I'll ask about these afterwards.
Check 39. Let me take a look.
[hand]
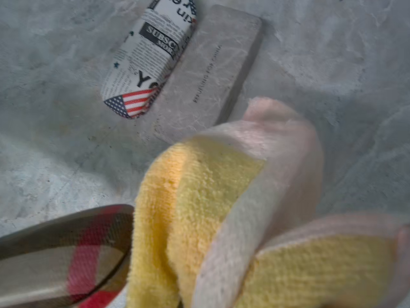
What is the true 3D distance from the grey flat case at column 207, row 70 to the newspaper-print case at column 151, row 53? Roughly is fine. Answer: 8 cm
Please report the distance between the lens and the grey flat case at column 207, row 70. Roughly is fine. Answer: 25 cm
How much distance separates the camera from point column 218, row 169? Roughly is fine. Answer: 9 cm
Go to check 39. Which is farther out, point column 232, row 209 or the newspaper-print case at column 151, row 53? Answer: The newspaper-print case at column 151, row 53
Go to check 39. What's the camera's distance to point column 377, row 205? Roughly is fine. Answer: 22 cm
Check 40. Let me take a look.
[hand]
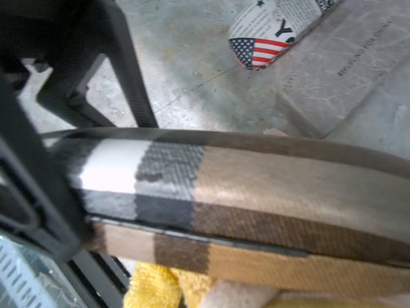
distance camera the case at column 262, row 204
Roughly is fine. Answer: 5 cm
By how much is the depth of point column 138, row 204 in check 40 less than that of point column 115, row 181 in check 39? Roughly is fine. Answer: 22 cm
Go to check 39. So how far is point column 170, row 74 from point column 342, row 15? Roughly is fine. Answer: 22 cm
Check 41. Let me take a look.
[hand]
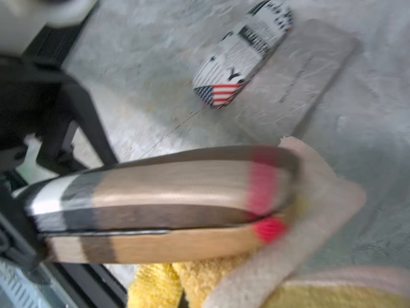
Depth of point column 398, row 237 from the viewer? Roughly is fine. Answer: 22 cm
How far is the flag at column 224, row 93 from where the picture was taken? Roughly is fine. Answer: 30 cm
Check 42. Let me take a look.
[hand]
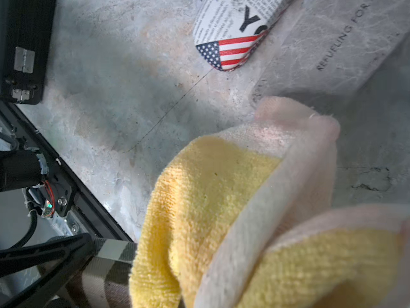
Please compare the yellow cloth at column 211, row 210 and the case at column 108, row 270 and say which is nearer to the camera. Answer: The yellow cloth
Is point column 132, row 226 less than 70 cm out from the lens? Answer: Yes
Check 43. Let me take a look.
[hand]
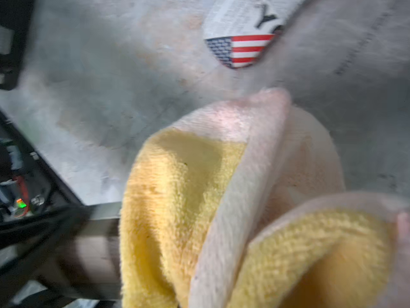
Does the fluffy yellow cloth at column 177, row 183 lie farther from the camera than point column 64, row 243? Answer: No
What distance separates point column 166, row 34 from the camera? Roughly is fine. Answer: 27 cm
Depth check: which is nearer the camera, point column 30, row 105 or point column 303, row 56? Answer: Point column 303, row 56
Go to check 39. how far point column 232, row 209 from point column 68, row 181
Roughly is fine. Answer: 29 cm
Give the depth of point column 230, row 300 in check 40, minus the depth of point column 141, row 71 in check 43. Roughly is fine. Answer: -22 cm
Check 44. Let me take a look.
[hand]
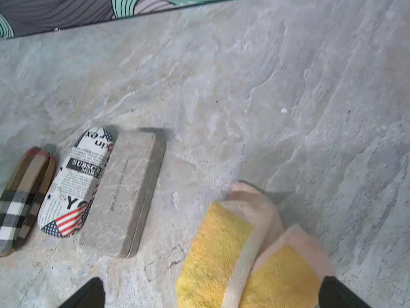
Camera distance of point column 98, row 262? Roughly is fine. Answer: 28 cm
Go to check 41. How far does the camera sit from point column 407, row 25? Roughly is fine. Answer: 29 cm
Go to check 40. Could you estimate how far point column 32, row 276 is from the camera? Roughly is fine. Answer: 27 cm
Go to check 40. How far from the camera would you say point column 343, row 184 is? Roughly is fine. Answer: 5 cm
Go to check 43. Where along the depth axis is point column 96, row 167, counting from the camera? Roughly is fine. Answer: 32 cm
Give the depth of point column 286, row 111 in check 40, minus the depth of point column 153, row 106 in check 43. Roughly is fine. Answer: -4 cm
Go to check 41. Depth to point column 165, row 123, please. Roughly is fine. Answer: 33 cm
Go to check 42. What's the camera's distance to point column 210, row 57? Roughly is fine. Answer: 22 cm
